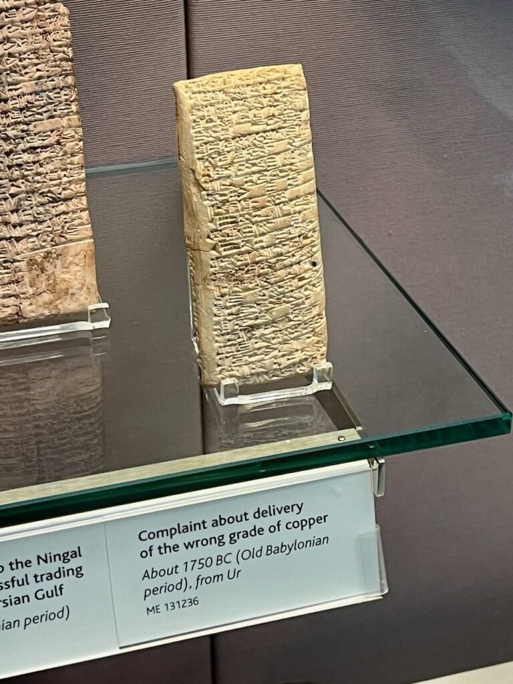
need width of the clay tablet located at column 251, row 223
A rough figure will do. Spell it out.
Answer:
Five centimetres
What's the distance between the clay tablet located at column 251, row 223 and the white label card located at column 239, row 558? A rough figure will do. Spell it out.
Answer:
Twelve centimetres
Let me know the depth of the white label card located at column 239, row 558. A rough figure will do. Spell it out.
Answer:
Forty-seven centimetres
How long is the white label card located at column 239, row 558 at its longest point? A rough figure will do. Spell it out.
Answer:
Nine centimetres
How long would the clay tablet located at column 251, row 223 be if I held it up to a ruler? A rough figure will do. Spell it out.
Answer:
Eleven centimetres
